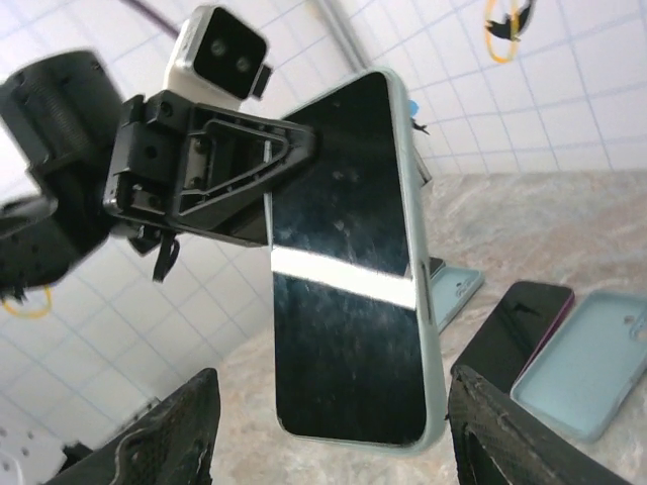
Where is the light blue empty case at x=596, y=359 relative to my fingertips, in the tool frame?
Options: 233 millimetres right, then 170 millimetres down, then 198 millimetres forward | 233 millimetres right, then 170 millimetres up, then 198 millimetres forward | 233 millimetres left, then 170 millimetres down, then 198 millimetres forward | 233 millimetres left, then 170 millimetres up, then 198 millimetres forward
233 millimetres right, then 170 millimetres down, then 198 millimetres forward
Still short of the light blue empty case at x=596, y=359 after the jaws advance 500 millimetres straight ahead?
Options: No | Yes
No
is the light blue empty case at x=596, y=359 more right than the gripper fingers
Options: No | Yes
Yes
